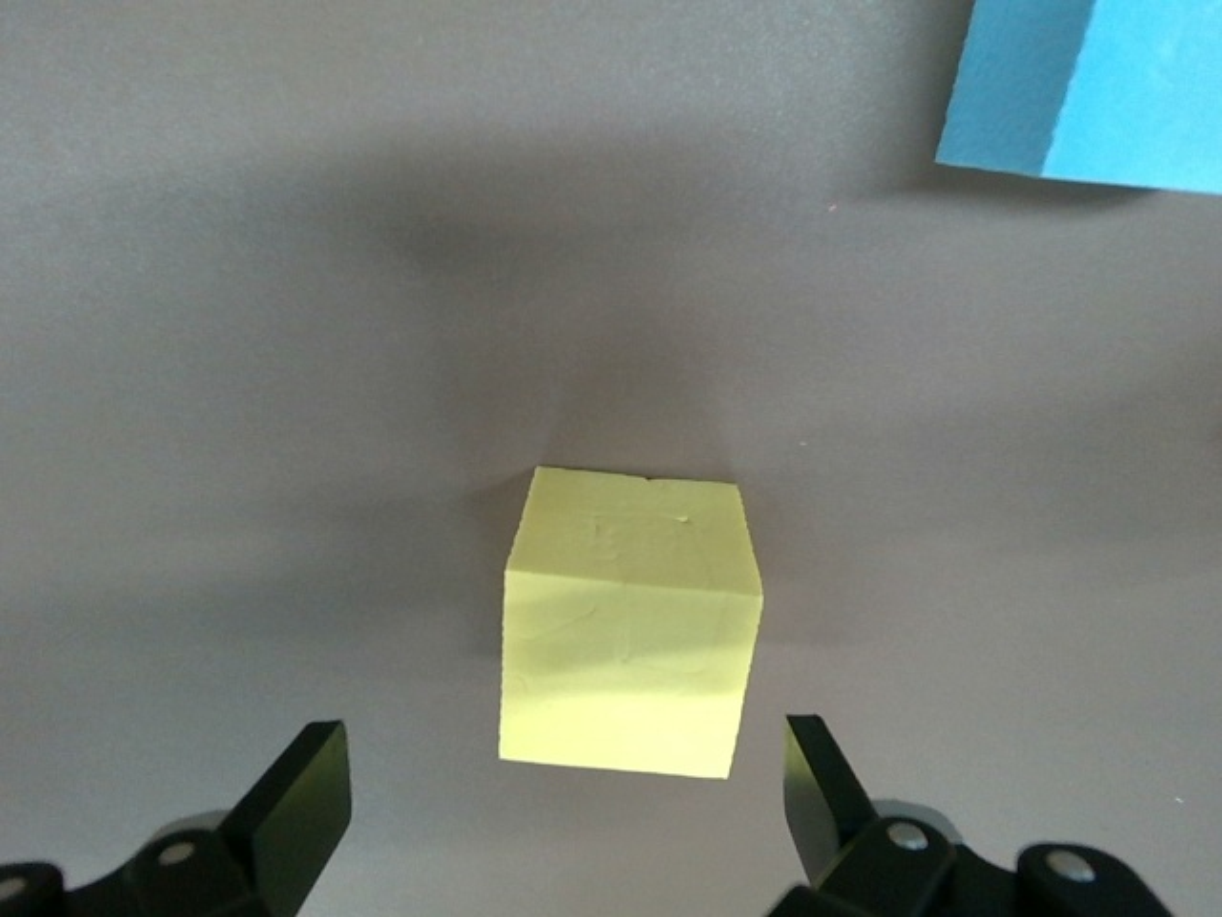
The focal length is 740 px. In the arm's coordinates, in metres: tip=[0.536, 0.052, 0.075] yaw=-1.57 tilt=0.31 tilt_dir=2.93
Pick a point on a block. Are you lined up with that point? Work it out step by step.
Block: at (634, 597)
Spot straight below the gripper: (577, 663)
Gap right in the picture ≈ 0.014 m
Gap up in the picture ≈ 0.020 m
Picture right, in the arm's axes = (cos(yaw), sin(yaw)) = (cos(-1.57), sin(-1.57)) = (0.001, -1.000)
Picture up, in the arm's axes = (-sin(yaw), cos(yaw)) = (1.000, 0.001)
Move = gap right × picture right + gap up × picture up = 0.014 × (0.001, -1.000) + 0.020 × (1.000, 0.001) = (0.020, -0.014) m
Goal = tip + move = (0.536, 0.052) + (0.020, -0.014) = (0.556, 0.038) m
Length of the move = √(0.020² + (-0.014)²) = 0.024 m
Lined up (within 0.02 m)? 0.024 ≥ 0.02, so no
